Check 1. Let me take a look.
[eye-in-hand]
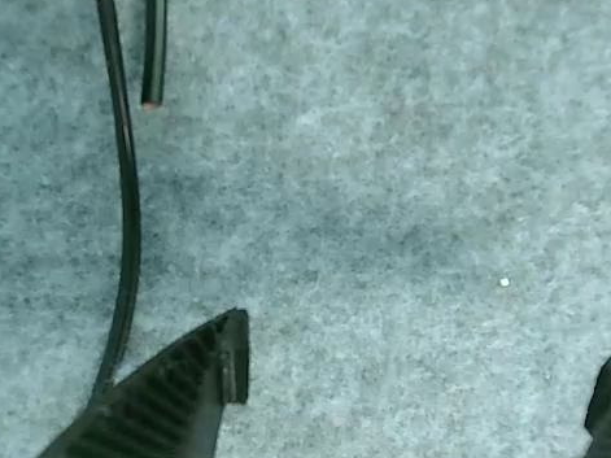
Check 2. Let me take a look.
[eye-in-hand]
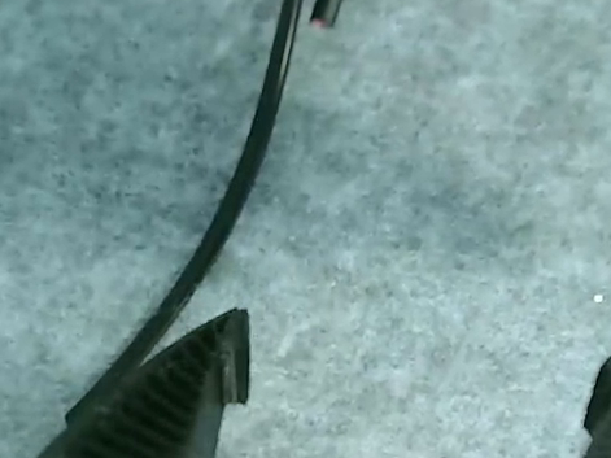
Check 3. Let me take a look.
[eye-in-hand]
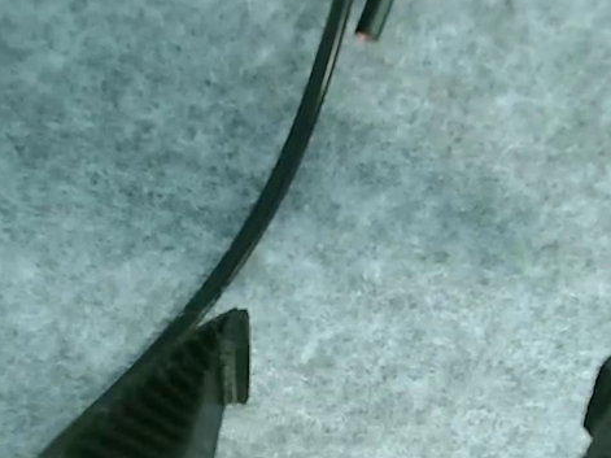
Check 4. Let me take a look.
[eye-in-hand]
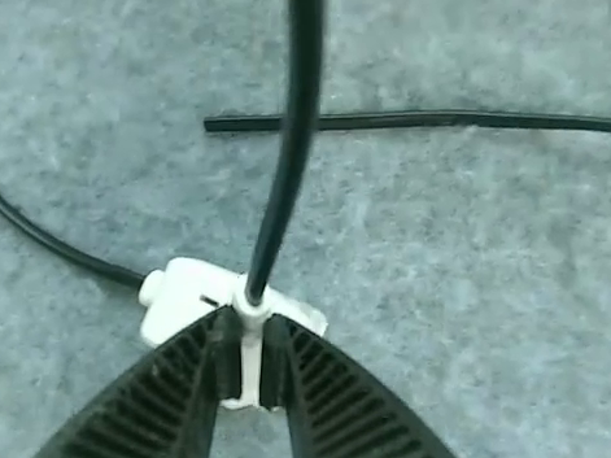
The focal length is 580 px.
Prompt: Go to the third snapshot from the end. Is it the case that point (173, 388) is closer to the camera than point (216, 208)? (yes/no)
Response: Yes.

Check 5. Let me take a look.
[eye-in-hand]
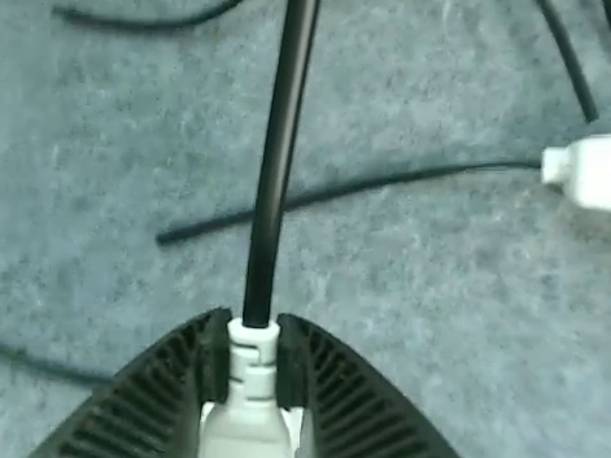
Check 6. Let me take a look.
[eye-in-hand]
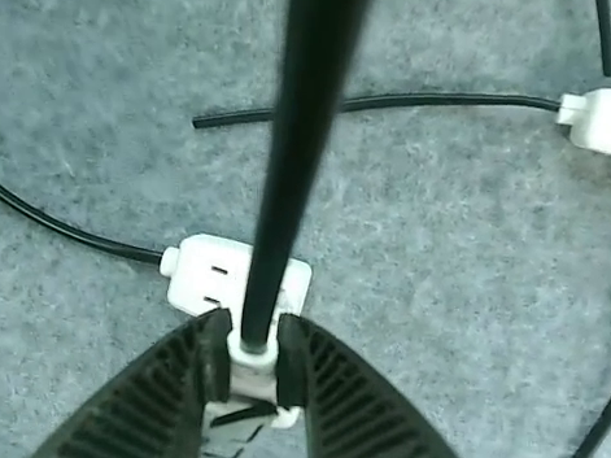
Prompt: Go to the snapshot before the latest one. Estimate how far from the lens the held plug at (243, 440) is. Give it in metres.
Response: Roughly 0.116 metres from the viewpoint.

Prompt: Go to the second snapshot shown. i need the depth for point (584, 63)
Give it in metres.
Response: I'd estimate 0.125 metres.

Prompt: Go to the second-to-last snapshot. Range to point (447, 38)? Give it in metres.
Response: 0.187 metres, roughly.

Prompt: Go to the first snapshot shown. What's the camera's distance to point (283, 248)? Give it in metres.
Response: 0.138 metres or so.

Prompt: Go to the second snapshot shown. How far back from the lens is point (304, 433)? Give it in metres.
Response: Close to 0.145 metres.

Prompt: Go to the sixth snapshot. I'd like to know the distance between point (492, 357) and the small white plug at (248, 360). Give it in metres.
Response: Estimated: 0.134 metres.

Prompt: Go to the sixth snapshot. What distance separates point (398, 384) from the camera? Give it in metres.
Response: That's 0.228 metres.

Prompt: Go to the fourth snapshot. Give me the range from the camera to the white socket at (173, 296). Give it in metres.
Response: I'd estimate 0.168 metres.

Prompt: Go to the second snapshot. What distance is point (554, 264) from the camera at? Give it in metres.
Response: Approximately 0.138 metres.

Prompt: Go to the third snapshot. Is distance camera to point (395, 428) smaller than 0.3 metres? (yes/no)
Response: Yes.

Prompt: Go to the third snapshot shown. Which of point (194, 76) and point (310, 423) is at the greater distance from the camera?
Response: Point (310, 423).

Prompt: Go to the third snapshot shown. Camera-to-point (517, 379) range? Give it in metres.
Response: It's 0.145 metres away.

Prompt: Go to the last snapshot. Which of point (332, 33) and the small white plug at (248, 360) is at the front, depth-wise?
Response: Point (332, 33) is nearer.

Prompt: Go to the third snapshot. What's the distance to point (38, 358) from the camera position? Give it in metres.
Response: Estimated at 0.136 metres.

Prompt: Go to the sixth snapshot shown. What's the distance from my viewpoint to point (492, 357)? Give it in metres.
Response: 0.222 metres.

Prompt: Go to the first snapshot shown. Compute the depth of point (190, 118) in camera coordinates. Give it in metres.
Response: About 0.131 metres from the camera.

